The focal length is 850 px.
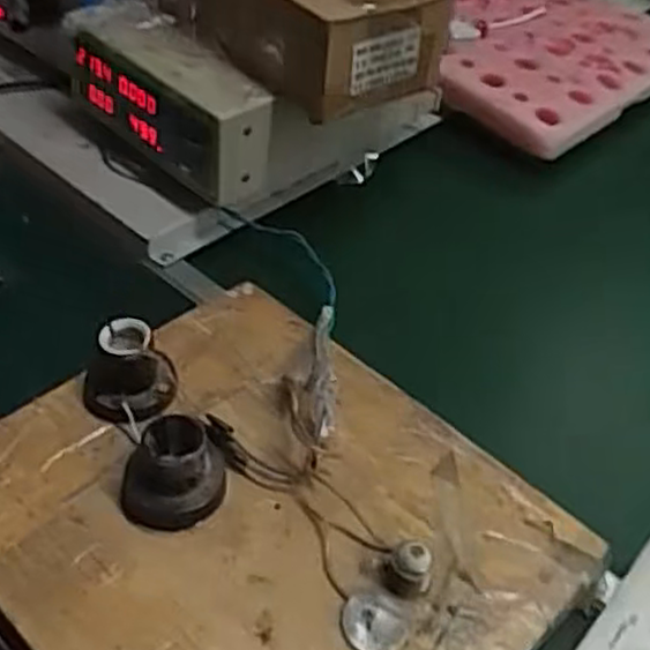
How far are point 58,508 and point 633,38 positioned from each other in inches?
32.81

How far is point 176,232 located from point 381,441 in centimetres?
28.7

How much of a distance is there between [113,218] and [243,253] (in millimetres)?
110

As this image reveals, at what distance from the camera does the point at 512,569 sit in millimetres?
505

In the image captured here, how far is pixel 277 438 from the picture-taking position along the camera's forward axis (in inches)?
22.25

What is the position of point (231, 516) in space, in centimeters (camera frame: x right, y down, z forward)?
(-5.5, 11.4, 51.4)

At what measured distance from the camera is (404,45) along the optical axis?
658mm

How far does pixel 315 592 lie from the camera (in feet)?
1.593

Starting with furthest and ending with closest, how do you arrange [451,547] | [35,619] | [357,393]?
1. [357,393]
2. [451,547]
3. [35,619]

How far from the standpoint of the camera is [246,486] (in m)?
0.533

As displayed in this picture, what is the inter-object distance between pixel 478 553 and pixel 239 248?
33.5 cm

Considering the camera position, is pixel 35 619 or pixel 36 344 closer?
pixel 35 619

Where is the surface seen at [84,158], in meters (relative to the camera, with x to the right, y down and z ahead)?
(-0.216, -0.150, 0.764)

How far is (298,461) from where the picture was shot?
55.0cm

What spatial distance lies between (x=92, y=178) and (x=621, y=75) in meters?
0.584

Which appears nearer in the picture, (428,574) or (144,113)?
(428,574)

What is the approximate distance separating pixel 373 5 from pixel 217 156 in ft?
0.552

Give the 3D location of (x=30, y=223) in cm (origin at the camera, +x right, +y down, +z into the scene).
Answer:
(-24.9, -8.6, 72.5)

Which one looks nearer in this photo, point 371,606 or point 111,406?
point 371,606

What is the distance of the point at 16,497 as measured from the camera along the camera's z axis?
1.690 feet

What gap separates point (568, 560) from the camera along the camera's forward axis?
510 millimetres

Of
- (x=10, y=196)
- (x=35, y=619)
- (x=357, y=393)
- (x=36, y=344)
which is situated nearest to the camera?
(x=35, y=619)

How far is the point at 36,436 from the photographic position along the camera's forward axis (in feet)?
1.806
